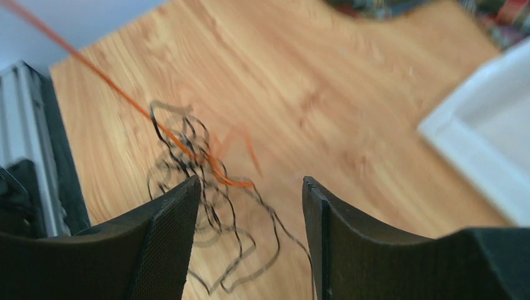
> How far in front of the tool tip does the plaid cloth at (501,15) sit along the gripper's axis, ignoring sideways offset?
About 9.0in.
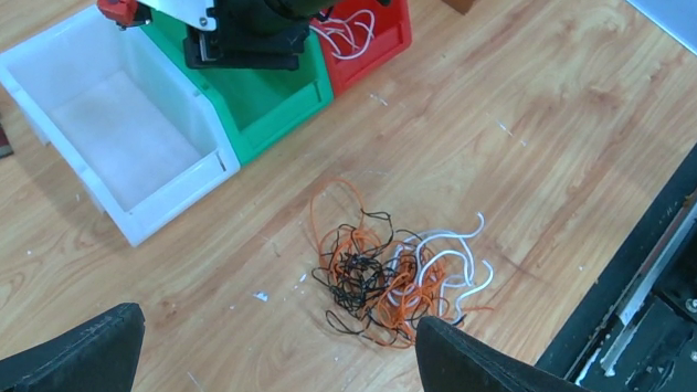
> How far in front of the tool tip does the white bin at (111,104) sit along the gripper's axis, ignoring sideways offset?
About 13.1in.
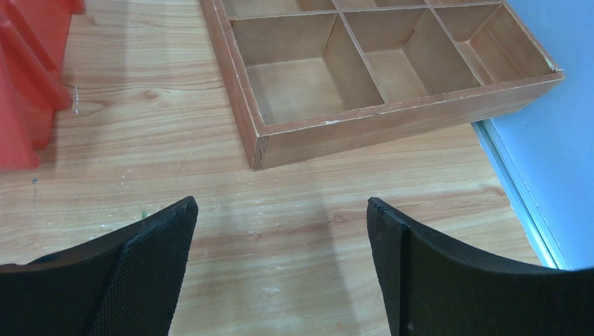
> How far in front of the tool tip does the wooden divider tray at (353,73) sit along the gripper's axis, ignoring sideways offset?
About 4.5in.
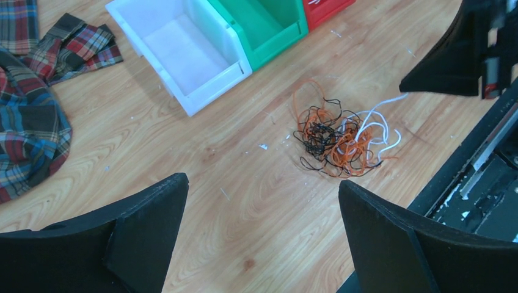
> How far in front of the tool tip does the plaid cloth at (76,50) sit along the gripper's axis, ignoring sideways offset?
About 11.4in.
